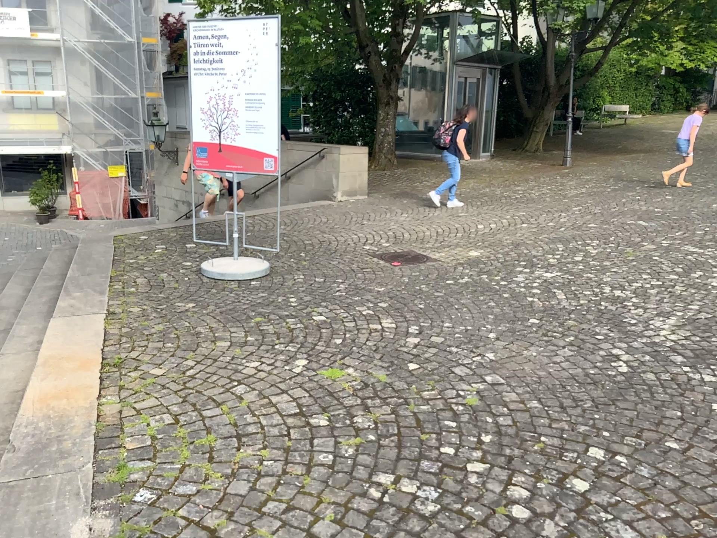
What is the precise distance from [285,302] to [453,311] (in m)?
1.30

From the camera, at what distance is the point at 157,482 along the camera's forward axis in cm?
235

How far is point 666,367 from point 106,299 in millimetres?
4016

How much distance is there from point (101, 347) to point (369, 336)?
5.55ft

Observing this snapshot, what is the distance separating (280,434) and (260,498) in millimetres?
489

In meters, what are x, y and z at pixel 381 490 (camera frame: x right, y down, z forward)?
(0.11, 0.86, 2.33)

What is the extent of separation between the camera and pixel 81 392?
10.2ft

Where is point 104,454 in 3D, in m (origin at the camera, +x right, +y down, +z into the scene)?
(-1.05, 0.78, 2.53)

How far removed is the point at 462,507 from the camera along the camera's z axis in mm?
2250

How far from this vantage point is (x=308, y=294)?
4.91 metres

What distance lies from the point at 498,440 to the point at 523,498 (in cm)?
45

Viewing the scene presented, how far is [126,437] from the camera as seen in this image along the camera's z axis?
2.67m

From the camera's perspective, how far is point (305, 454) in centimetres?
258

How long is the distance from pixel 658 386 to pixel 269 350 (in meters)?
2.24

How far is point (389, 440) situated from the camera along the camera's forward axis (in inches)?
107

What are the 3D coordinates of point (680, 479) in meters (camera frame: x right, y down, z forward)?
(1.35, 0.86, 2.45)

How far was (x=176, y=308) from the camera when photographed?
14.8ft

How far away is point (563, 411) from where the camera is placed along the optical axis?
3.00 metres
